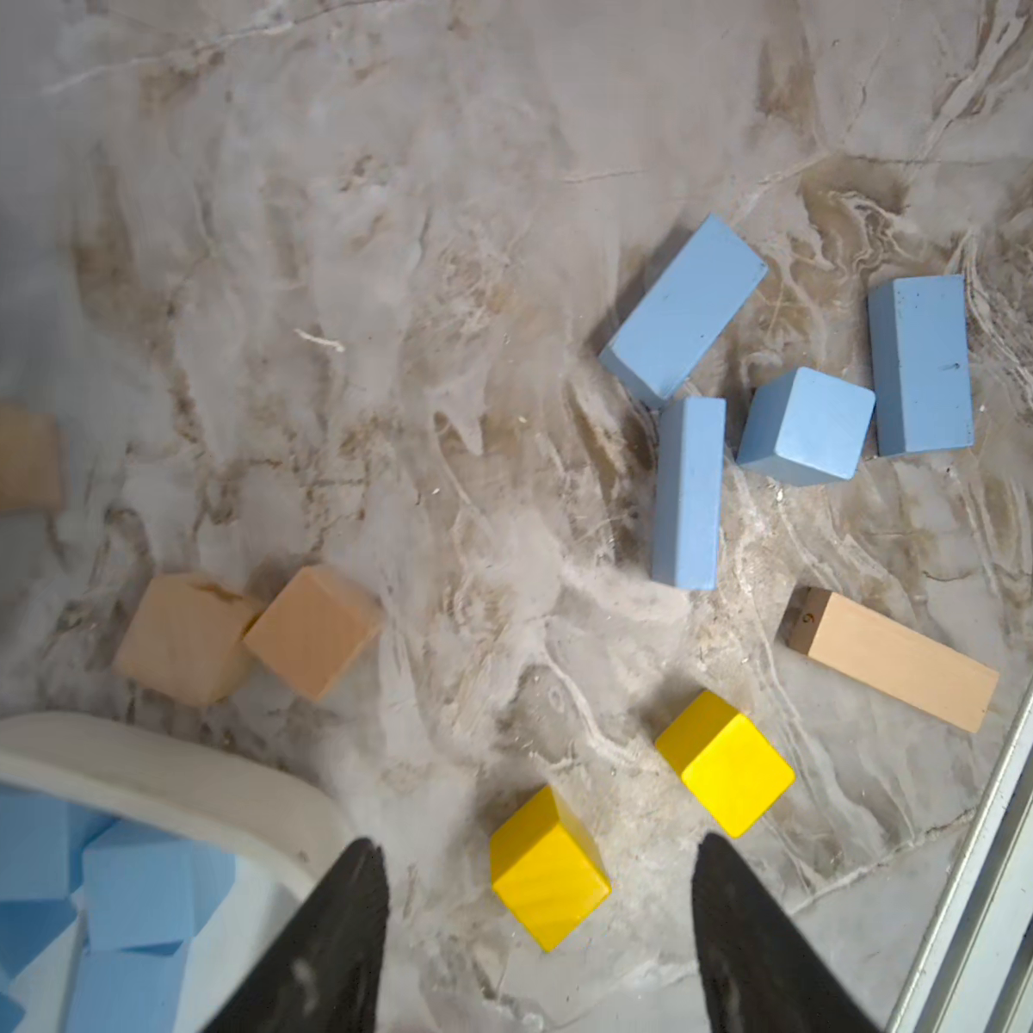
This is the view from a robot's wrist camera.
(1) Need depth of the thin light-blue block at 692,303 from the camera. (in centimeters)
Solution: Estimated at 20.6 centimetres.
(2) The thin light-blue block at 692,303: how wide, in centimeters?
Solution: Probably around 2.9 centimetres.
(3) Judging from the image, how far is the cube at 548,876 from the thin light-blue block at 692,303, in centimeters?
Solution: About 18.9 centimetres apart.
